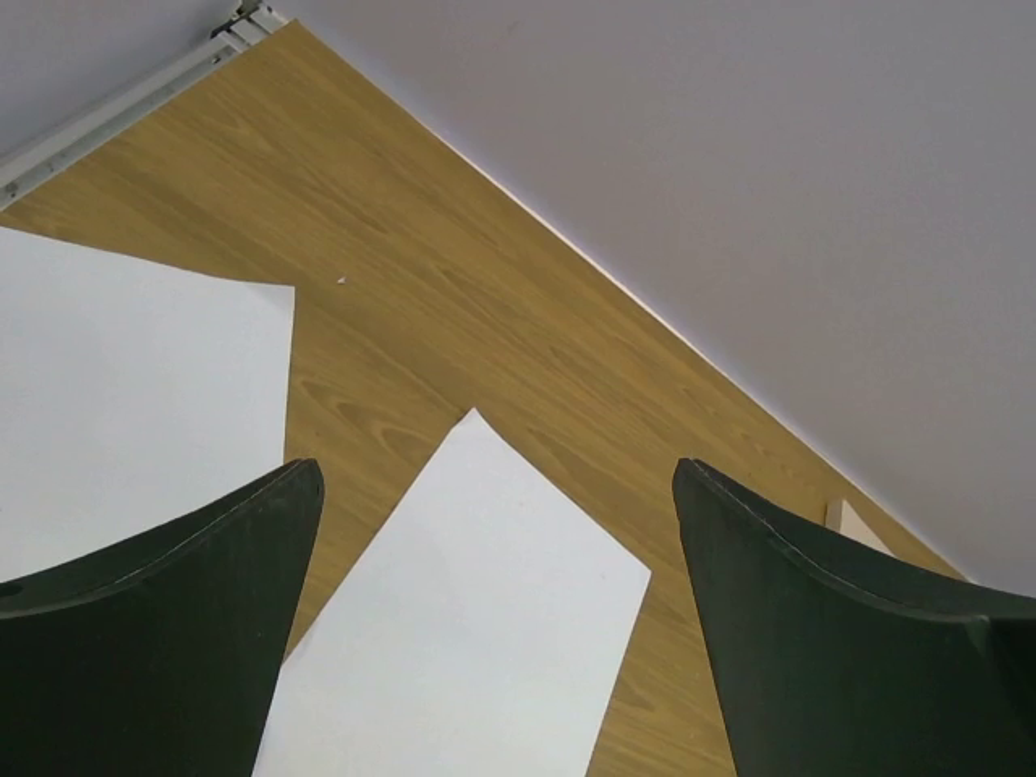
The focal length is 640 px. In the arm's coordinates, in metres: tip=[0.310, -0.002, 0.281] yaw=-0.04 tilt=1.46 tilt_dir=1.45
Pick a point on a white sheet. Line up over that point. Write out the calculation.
White sheet: at (465, 648)
Where the gripper would land: (227, 648)
Offset right in the picture ≈ 0.144 m
Offset up in the picture ≈ 0.016 m
Picture right, in the arm's axes = (cos(yaw), sin(yaw)) = (cos(-0.04), sin(-0.04)) = (0.999, -0.040)
Picture up, in the arm's axes = (-sin(yaw), cos(yaw)) = (0.040, 0.999)
Move = offset right · picture right + offset up · picture up = 0.144 · (0.999, -0.040) + 0.016 · (0.040, 0.999) = (0.144, 0.010) m
New position = tip + move = (0.310, -0.002) + (0.144, 0.010) = (0.454, 0.008) m
Length of the move = √(0.144² + 0.010²) = 0.144 m
Lined up before moving (within 0.02 m)? 0.144 ≥ 0.02, so no
